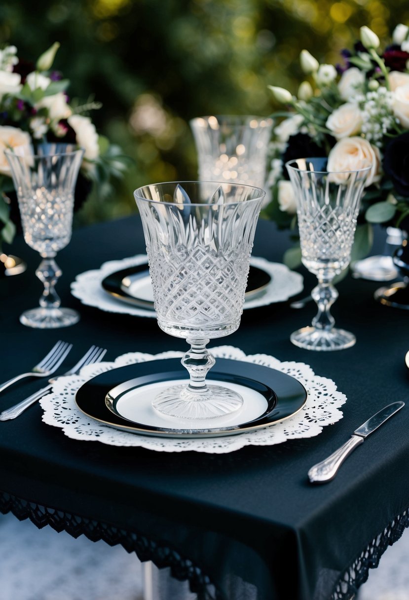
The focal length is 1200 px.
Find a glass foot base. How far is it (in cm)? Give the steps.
Location: (197, 402)
Edges: (152, 403), (241, 402)
Apparent size = √((241 − 152)² + (403 − 402)²) = 89 px
Real size ≈ 8.4 cm
Depth = focal length × real size / apparent size = 1200 × 8.4 / 89 = 113.3 cm
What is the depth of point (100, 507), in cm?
104.1
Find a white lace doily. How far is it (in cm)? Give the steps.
Location: (265, 436)
Edges: (44, 410), (344, 400)
Apparent size = √((344 − 44)² + (410 − 400)²) = 300 px
Real size ≈ 28.0 cm
Depth = focal length × real size / apparent size = 1200 × 28.0 / 300 = 112.0 cm
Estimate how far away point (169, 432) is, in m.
1.063
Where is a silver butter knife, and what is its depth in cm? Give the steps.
Location: (349, 445)
Edges: (311, 481), (403, 402)
Apparent size = √((403 − 311)² + (481 − 402)²) = 121 px
Real size ≈ 10.8 cm
Depth = focal length × real size / apparent size = 1200 × 10.8 / 121 = 107.1 cm
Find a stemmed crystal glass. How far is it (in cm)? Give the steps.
Location: (199, 278)
Edges: (197, 417), (199, 183)
Apparent size = √((199 − 197)² + (417 − 183)²) = 234 px
Real size ≈ 21.9 cm
Depth = focal length × real size / apparent size = 1200 × 21.9 / 234 = 112.3 cm
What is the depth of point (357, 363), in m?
1.299
